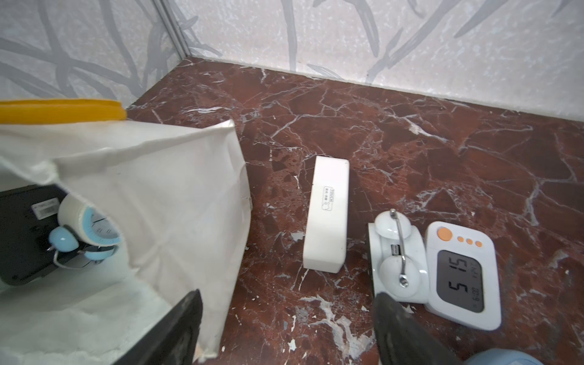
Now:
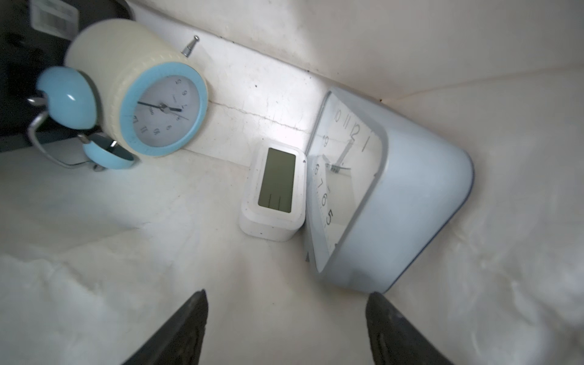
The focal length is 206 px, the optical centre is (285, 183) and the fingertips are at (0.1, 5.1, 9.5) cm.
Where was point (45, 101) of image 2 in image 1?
[54, 246]
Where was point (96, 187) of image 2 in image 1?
[99, 270]
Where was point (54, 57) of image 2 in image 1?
[53, 224]
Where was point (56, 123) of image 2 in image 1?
[63, 252]
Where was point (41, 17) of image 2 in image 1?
[40, 213]
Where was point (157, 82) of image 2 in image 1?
[93, 211]
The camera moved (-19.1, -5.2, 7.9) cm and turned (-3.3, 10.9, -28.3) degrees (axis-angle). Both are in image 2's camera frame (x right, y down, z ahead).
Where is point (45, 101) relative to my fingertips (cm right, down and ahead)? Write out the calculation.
Match in image 1: (54, 246)
Lens distortion: small
Corrected for the turn = (54, 246) rotated by (3.3, -10.9, 28.3) degrees = (-60, 88)
Disparity in x = -60 − 45 = -105 px
Pixels from centre = -60 − 285 = -345 px
Depth = (focal length × move right − pixels from centre × move ahead) / disparity = (206 × (-19.1) − (-345) × 7.9) / (-105) = (-3934.6 − (-2725.5)) / (-105) = -1209.1 / (-105) = 11.5 cm
Right of the camera ≈ -13.4 cm
Down from the camera ≈ -4.3 cm
From the fingertips = (right, down, depth) − fingertips = (-13.4, -4.3, 11.5) − (0.1, 5.1, 9.5) = (-13.5, -9.4, 2.0) cm
Between the fingers? no
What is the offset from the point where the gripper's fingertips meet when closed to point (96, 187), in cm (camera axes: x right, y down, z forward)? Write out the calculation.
Match in image 1: (99, 270)
Lens distortion: small
Corrected for the turn = (99, 270) rotated by (3.3, -10.9, 28.3) degrees = (-8, 145)
Disparity in x = -8 − 96 = -104 px
Pixels from centre = -8 − 285 = -293 px
Depth = (focal length × move right − pixels from centre × move ahead) / disparity = (206 × (-19.1) − (-293) × 7.9) / (-104) = (-3934.6 − (-2314.7)) / (-104) = -1619.9 / (-104) = 15.6 cm
Right of the camera = (x − centre x) × depth / focal length = (96 − 285) × 15.6 / 206 = -14.3 cm
Down from the camera = (y − centre y) × depth / focal length = (187 − 183) × 15.6 / 206 = 0.3 cm
From the fingertips = (right, down, depth) − fingertips = (-14.3, 0.3, 15.6) − (0.1, 5.1, 9.5) = (-14.4, -4.8, 6.1) cm
Between the fingers? no
